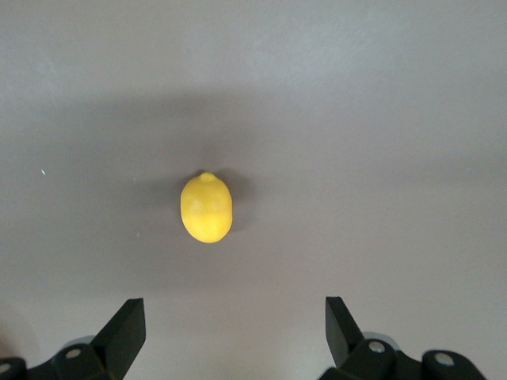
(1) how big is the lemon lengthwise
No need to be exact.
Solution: 0.09 meters
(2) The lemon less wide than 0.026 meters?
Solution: No
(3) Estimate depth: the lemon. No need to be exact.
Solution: 0.36 meters
